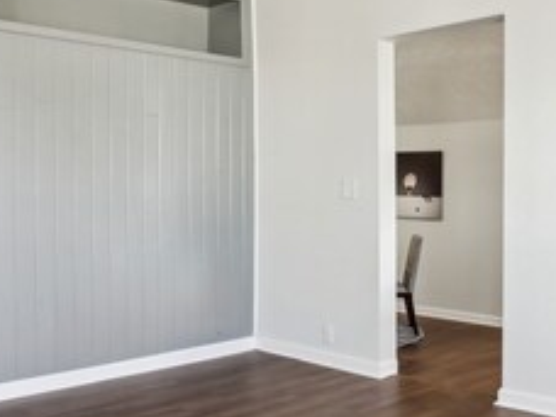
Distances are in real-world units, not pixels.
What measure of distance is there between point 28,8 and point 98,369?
7.93ft

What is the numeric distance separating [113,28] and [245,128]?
121cm

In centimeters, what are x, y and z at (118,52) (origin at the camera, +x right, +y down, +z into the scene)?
(-106, -105, 492)

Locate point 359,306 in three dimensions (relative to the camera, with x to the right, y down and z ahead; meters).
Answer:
(0.57, 0.66, 5.01)

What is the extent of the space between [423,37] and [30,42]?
10.1 feet

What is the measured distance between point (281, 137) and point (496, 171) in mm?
2416

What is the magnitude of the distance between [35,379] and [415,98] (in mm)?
4351

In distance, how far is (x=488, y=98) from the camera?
6662mm

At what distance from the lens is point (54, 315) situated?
185 inches

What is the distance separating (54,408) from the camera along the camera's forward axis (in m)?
4.32

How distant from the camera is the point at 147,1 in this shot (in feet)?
18.0

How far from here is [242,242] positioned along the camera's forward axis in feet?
18.7

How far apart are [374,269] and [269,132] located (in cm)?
144

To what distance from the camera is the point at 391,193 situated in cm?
495

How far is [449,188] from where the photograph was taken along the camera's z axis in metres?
7.26

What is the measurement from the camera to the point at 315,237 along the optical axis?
531 cm

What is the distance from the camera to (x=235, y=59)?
5.59 meters

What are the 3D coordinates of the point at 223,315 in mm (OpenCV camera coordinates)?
(-401, 803, 5588)
